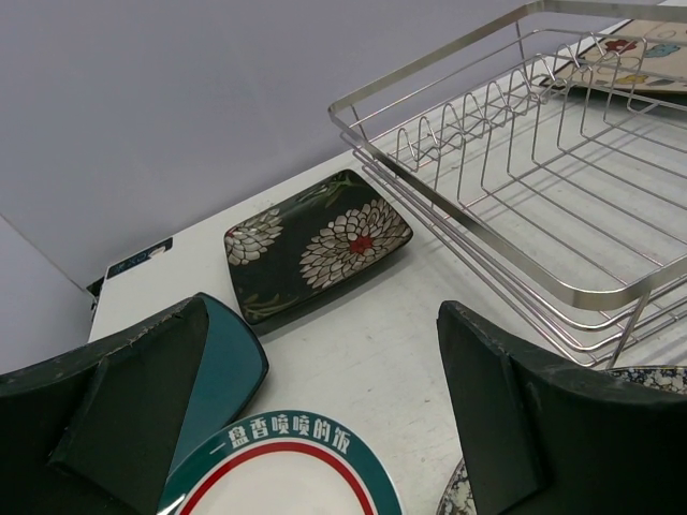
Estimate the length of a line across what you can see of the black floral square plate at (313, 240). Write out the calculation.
Real span: about 19.6 cm
Opposite edges: (233, 283), (387, 203)
Span in the image = sqrt((387 - 233)^2 + (283 - 203)^2) = 174 px
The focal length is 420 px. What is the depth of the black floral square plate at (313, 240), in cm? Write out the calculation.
Distance from the camera = focal length * real span / span in the image = 420 * 19.6 / 174 = 47.3 cm
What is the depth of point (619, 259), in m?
0.345
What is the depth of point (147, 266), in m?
0.616
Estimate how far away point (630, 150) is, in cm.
43.3
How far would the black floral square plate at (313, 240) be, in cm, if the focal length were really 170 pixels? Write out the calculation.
Distance from the camera = focal length * real span / span in the image = 170 * 19.6 / 174 = 19.1 cm
